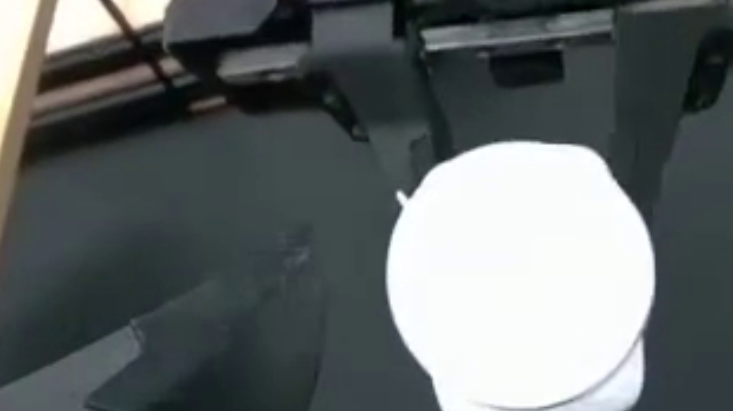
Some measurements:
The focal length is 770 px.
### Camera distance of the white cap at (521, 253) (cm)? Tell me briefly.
The depth of the white cap at (521, 253) is 11 cm.

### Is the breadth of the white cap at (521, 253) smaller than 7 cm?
yep

